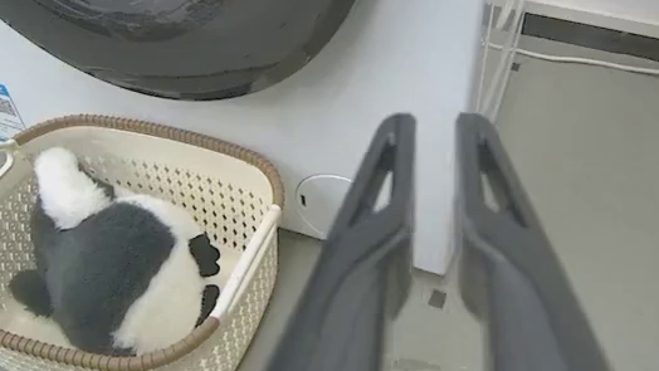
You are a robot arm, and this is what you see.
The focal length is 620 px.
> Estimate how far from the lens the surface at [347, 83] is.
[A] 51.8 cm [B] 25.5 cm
[A] 51.8 cm
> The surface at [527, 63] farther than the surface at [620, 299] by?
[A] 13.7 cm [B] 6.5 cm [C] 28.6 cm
[C] 28.6 cm
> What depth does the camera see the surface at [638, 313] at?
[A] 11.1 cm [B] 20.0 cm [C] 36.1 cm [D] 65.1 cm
[D] 65.1 cm
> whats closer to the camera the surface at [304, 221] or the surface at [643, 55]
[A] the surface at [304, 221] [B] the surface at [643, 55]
[A] the surface at [304, 221]
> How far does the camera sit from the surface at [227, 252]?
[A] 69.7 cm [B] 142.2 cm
[A] 69.7 cm
